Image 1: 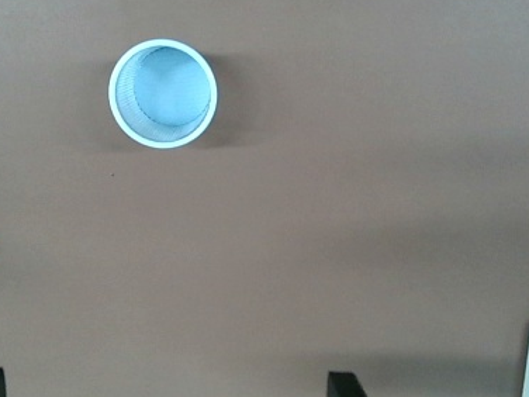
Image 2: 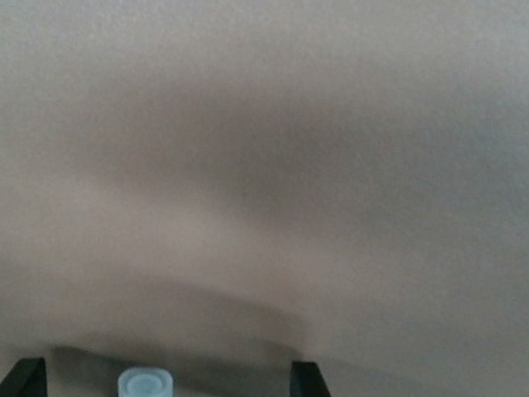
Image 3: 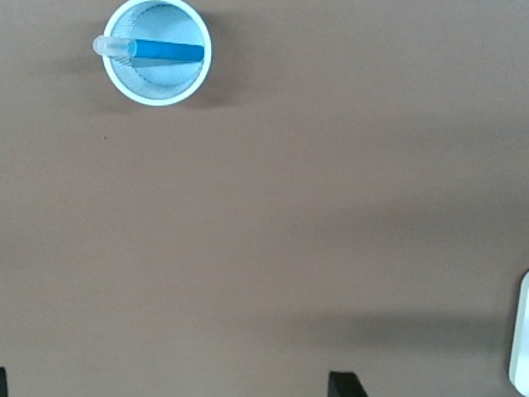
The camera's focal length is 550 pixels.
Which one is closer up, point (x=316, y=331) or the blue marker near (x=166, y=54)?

the blue marker near (x=166, y=54)

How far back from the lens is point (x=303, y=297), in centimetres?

roughly 62.1 centimetres

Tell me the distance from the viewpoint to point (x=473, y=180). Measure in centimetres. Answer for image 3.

roughly 59.3 centimetres

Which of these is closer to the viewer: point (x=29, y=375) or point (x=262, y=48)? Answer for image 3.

point (x=262, y=48)

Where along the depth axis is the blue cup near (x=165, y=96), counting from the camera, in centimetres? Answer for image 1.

roughly 53.3 centimetres

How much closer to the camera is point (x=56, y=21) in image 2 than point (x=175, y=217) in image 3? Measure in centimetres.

45.8 centimetres

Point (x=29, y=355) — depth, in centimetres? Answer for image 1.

roughly 60.5 centimetres

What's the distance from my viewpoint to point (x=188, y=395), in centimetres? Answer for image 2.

roughly 15.8 centimetres

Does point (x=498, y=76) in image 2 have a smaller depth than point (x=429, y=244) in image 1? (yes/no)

yes

